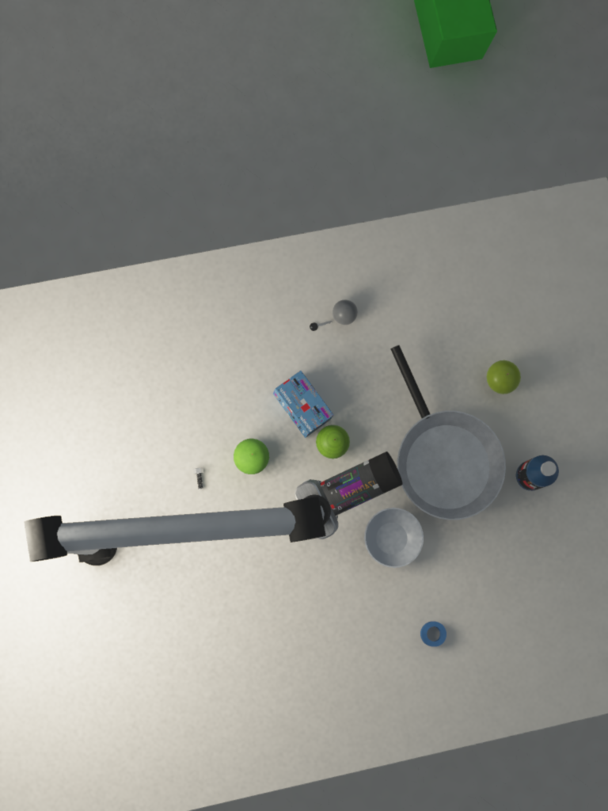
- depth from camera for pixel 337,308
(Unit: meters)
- 3.03 metres
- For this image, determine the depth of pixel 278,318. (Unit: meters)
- 3.07 metres
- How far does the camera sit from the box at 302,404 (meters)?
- 2.96 metres
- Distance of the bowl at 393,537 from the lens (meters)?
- 3.01 metres
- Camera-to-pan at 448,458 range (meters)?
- 3.05 metres
